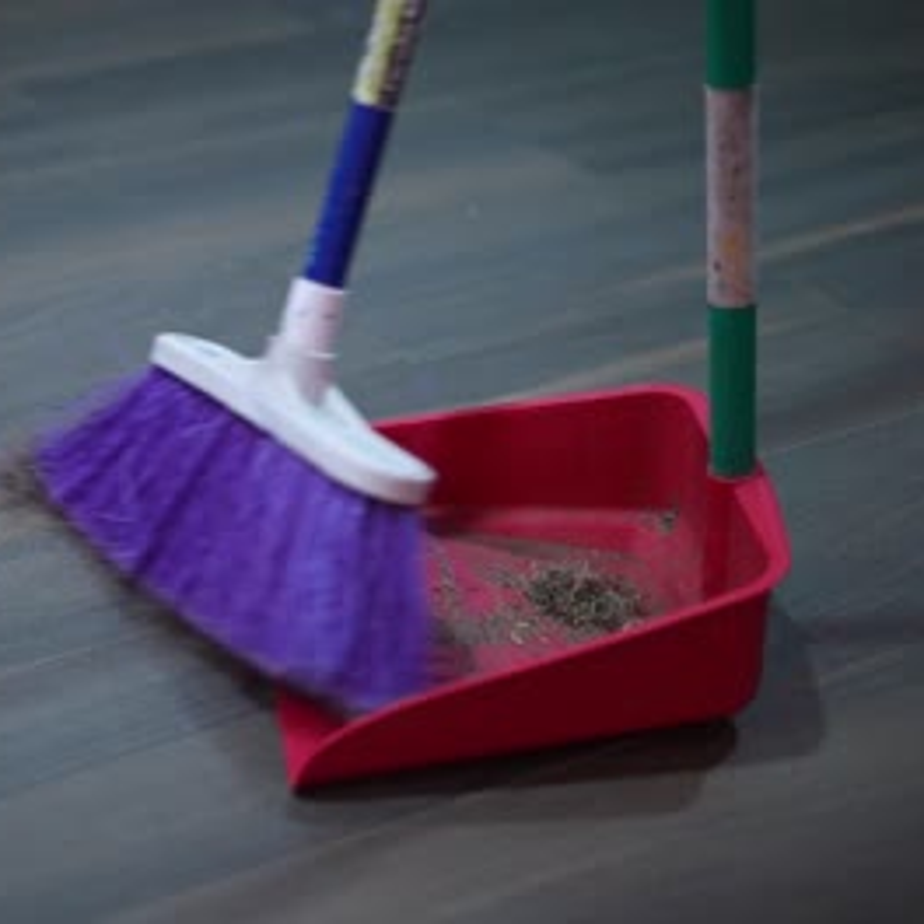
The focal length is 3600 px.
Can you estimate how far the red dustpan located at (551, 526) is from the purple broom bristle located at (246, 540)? About 0.8 ft apart.
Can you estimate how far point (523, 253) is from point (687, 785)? About 2.4 ft apart.
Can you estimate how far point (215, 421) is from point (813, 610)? About 1.3 ft apart.
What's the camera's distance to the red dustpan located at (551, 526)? Estimated at 7.7 ft.
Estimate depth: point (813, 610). 7.6 ft from the camera.
